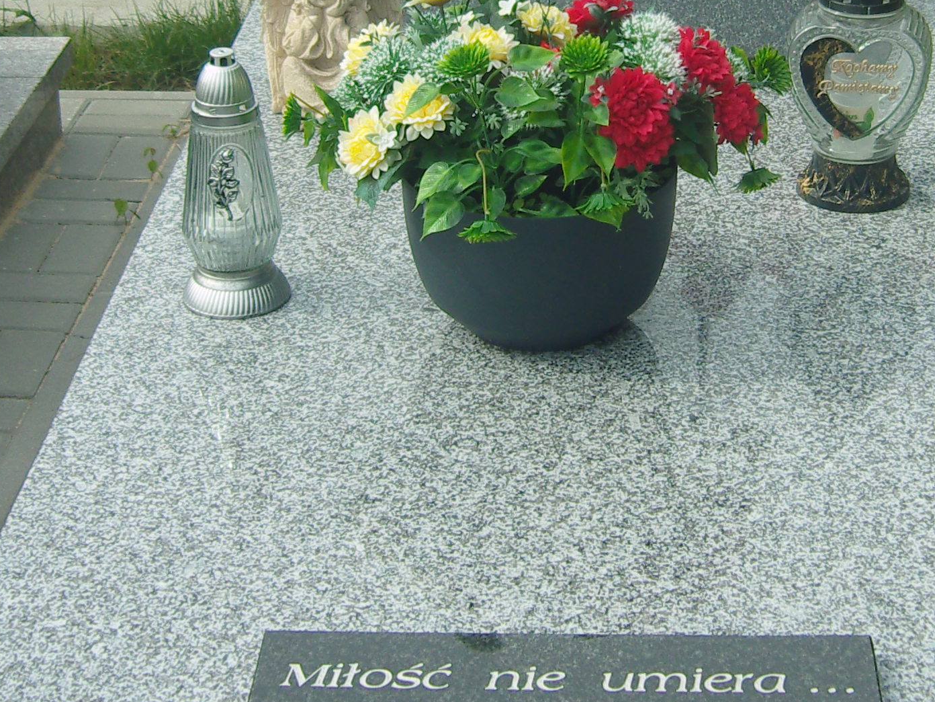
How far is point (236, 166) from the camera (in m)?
2.317
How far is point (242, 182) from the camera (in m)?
2.317
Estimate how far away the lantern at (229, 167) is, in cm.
237.5
